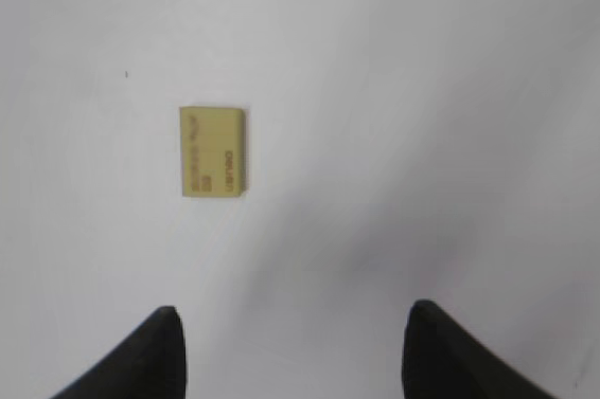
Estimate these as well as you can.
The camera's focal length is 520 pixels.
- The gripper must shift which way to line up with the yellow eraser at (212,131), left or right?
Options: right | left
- left
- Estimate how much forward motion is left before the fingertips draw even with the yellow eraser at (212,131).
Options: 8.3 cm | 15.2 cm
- 8.3 cm
